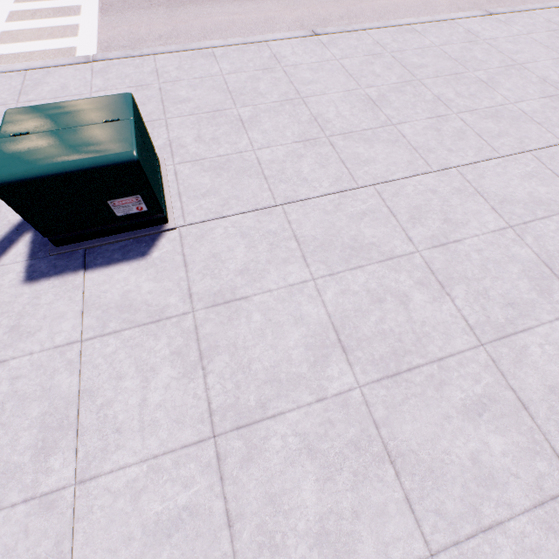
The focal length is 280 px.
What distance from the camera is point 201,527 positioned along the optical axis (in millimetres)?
2162

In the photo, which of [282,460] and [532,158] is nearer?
[282,460]

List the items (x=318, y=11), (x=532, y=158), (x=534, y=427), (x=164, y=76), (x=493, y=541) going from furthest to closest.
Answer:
1. (x=318, y=11)
2. (x=164, y=76)
3. (x=532, y=158)
4. (x=534, y=427)
5. (x=493, y=541)

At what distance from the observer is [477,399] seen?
2.65 m

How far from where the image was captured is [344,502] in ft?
7.38

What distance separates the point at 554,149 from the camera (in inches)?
181

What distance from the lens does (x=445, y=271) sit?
3.38 m

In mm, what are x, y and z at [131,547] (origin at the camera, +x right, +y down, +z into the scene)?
(-1111, 2009, 2098)

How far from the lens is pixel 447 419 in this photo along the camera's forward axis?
8.41 ft

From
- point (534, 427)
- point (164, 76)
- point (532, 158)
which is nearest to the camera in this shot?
point (534, 427)

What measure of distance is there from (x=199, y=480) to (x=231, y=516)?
1.20 feet

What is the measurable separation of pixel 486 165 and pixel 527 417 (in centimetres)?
368

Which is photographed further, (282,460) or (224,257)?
(224,257)

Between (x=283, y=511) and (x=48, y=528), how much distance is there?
1796mm

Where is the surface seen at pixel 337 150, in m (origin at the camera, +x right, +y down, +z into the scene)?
(0.93, -2.07, 4.48)

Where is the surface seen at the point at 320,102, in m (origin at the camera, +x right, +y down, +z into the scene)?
(0.75, -3.28, 5.18)

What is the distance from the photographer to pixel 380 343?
2912 millimetres

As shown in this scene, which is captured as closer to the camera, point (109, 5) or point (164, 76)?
point (164, 76)

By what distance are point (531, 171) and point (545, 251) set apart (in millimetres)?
1615

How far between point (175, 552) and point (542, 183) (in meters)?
6.21

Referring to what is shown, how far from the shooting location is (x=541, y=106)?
5.23 metres

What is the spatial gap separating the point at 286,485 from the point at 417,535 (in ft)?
3.44

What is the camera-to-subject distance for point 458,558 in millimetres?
2092
